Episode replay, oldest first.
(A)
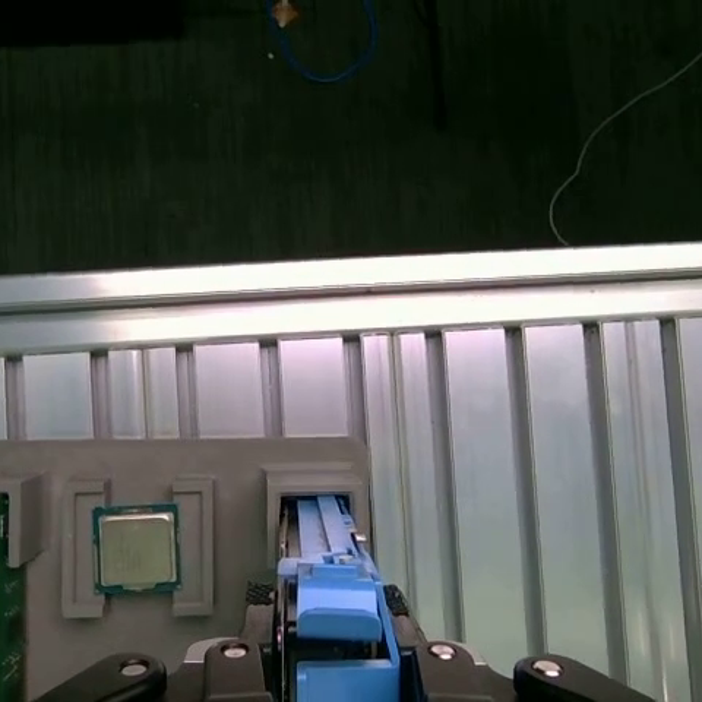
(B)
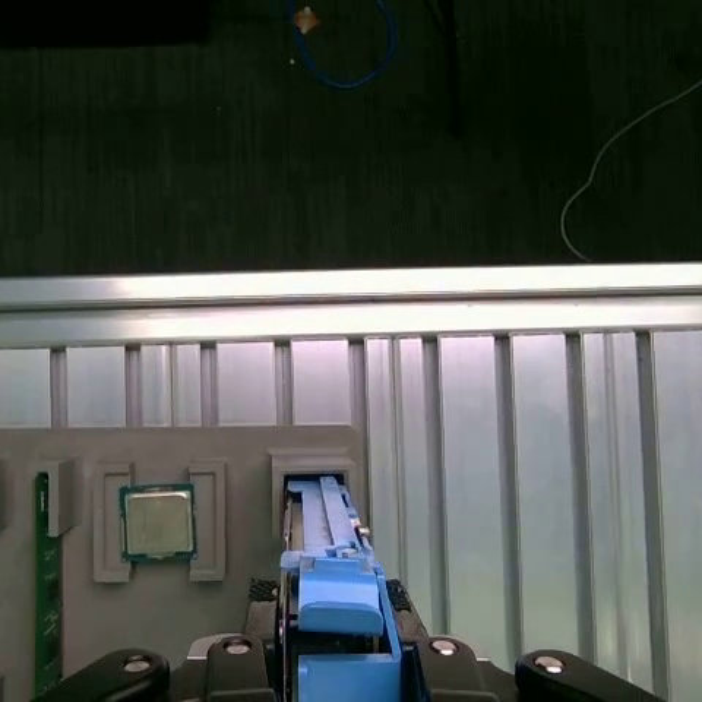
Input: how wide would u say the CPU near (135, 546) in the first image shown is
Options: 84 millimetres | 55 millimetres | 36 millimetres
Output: 36 millimetres
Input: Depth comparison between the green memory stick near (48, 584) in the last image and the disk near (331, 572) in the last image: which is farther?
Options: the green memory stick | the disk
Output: the green memory stick
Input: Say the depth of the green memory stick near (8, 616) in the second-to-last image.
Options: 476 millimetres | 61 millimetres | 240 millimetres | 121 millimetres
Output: 240 millimetres
